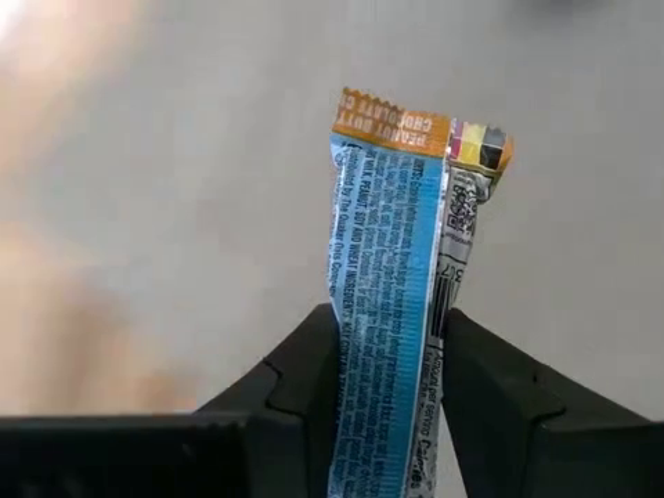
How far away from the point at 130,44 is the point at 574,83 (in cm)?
21.4

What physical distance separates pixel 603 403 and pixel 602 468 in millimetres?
19

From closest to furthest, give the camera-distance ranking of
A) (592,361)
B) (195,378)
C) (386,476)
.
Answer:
(386,476)
(592,361)
(195,378)

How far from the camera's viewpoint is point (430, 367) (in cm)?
8.7

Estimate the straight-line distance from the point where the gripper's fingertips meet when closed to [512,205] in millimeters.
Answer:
116

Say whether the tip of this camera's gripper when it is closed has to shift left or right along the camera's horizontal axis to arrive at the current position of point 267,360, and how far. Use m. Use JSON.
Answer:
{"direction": "left", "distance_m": 0.027}

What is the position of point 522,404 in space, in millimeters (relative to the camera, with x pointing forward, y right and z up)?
(62, 27, -22)

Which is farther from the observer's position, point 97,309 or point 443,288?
point 97,309

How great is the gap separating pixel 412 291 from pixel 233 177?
0.15 m

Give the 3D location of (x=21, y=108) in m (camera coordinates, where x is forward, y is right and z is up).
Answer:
(0.237, -0.159, 0.072)

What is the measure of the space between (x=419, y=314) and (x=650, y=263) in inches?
6.15

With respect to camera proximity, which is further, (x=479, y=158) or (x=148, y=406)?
(x=148, y=406)

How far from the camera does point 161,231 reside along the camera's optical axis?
0.22m

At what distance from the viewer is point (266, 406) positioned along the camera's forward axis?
6.1 cm

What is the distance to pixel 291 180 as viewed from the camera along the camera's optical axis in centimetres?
21.2

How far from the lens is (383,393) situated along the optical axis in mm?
86

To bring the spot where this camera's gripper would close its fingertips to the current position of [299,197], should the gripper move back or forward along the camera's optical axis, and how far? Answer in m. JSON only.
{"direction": "forward", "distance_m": 0.103}

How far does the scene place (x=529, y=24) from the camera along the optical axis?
19.8 cm

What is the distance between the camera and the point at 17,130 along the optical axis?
23.7cm

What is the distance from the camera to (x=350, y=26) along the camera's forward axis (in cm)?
21.1

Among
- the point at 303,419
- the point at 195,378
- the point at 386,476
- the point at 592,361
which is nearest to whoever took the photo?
the point at 303,419

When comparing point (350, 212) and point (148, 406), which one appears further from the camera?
point (148, 406)

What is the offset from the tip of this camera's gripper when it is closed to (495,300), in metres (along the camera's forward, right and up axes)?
(0.087, 0.057, -0.003)

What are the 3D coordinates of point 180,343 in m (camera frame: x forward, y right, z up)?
(0.218, -0.072, -0.045)

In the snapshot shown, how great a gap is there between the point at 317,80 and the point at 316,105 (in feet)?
0.04

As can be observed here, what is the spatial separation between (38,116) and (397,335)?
236mm

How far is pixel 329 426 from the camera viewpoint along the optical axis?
7.9 centimetres
